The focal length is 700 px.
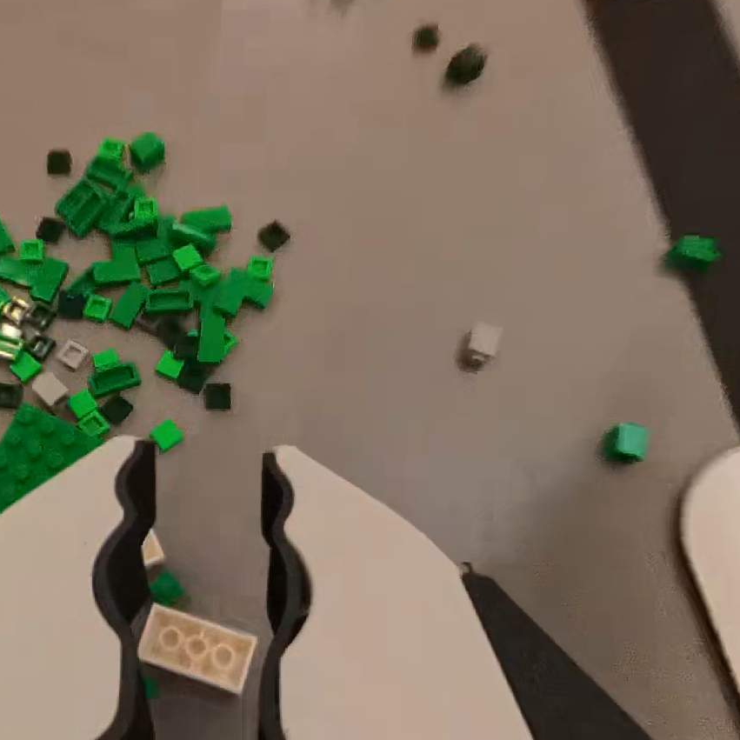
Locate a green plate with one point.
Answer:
(17, 482)

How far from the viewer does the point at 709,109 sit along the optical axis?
0.310m

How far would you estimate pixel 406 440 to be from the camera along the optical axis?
0.235 metres

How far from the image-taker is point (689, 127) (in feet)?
1.002

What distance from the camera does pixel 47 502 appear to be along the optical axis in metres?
0.097

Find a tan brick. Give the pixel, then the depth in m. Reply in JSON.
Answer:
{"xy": [196, 649], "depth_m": 0.185}

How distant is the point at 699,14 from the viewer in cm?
32.9

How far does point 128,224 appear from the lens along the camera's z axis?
0.241 m

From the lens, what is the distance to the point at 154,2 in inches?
11.59

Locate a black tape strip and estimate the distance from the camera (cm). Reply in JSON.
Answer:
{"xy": [726, 175], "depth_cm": 29.9}
